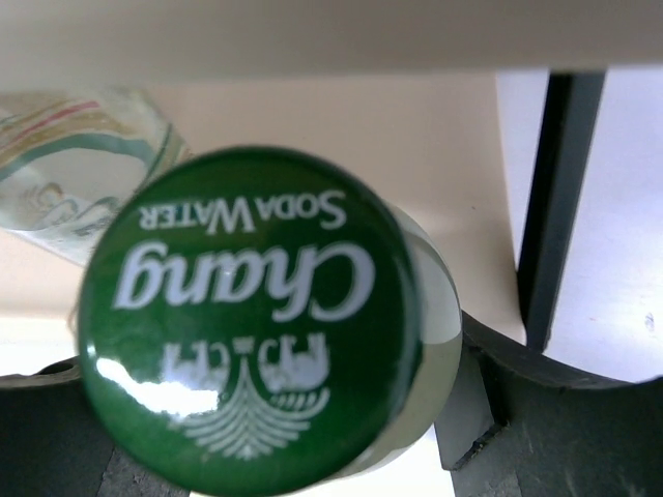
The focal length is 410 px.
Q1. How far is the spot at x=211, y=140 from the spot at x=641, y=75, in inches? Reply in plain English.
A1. A string stretched from the spot at x=211, y=140 to the spot at x=641, y=75 would measure 11 in.

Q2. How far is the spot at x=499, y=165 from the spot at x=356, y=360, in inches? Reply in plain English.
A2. A string stretched from the spot at x=499, y=165 to the spot at x=356, y=360 would measure 7 in.

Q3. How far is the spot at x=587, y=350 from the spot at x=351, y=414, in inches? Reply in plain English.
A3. A string stretched from the spot at x=587, y=350 to the spot at x=351, y=414 would measure 8 in.

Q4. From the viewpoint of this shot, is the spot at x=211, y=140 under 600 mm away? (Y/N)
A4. Y.

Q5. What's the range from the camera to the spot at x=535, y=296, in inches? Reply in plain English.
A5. Looking through the camera, the spot at x=535, y=296 is about 7 in away.

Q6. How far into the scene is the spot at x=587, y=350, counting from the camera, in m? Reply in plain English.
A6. The distance from the camera to the spot at x=587, y=350 is 0.21 m.

